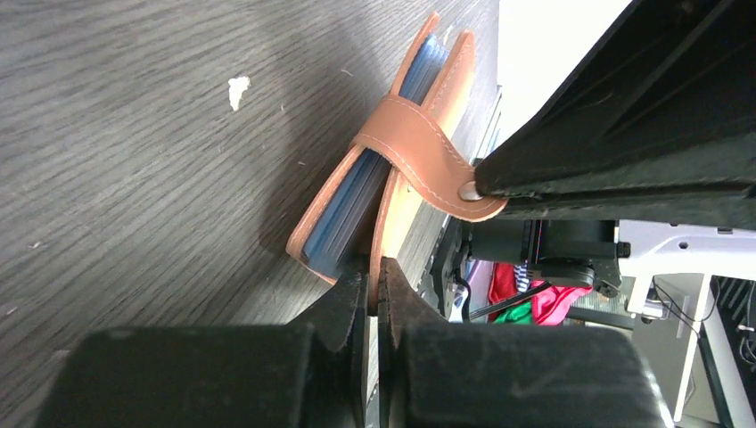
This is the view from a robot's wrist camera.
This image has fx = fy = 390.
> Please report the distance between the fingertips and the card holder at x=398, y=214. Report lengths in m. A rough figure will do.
0.02m
